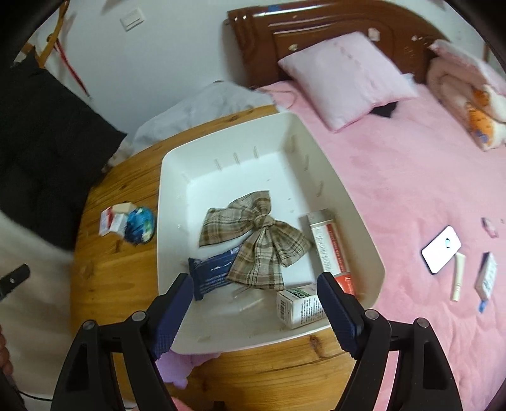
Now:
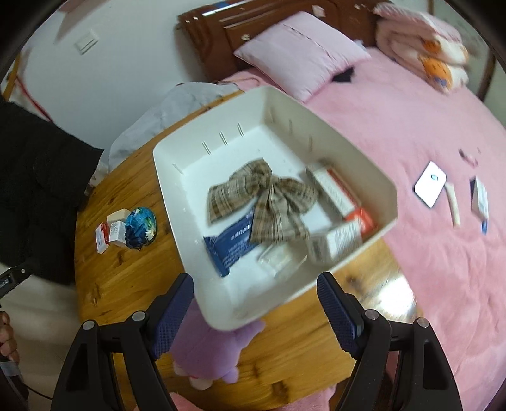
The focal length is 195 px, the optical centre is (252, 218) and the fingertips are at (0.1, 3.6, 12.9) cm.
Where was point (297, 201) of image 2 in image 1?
[282, 253]
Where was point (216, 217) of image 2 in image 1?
[204, 243]
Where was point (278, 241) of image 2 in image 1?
[252, 287]
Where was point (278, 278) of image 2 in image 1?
[244, 318]
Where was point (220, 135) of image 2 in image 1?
[234, 155]
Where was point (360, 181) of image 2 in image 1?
[355, 244]
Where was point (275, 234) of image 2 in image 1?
[250, 280]
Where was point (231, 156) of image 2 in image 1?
[239, 180]
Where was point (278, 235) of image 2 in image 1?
[252, 281]
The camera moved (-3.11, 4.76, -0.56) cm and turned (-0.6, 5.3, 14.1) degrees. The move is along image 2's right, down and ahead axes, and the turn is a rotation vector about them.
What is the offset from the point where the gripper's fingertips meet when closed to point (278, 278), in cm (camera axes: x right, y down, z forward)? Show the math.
Same point in image 1: (244, 318)
Lens distortion: too large to triangulate
Estimated depth ≈ 22.9 cm
Right of the camera ≈ 3.1 cm
Down from the camera ≈ 7.2 cm
Offset = (right, down, depth) - fingertips = (3.1, 7.2, 22.9) - (0.1, 3.6, 12.9) = (3.0, 3.6, 10.0) cm
Is that point where the fingertips would close? no
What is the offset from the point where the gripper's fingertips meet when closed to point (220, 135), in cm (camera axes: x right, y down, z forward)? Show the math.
Same point in image 1: (234, 155)
Lens distortion: too large to triangulate
Estimated depth ≈ 30.7 cm
Right of the camera ≈ -5.4 cm
Down from the camera ≈ -14.2 cm
Offset = (right, down, depth) - fingertips = (-5.4, -14.2, 30.7) - (0.1, 3.6, 12.9) = (-5.5, -17.8, 17.8) cm
Is that point where the fingertips would close? no
